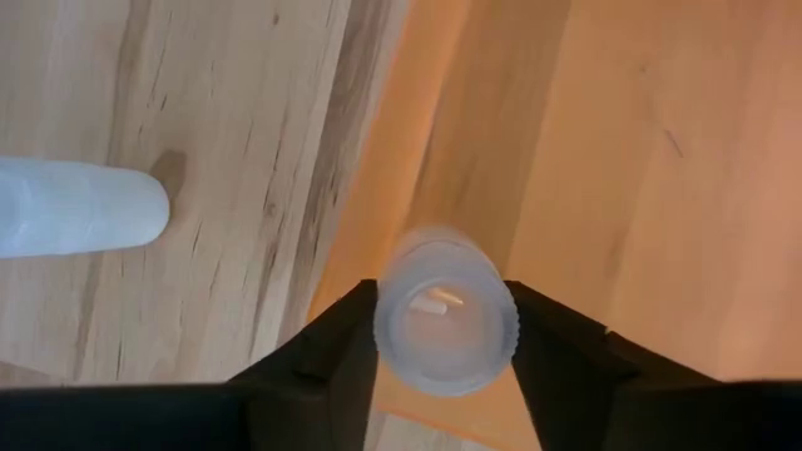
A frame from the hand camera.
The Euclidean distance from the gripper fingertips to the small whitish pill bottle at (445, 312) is 1.5 centimetres.
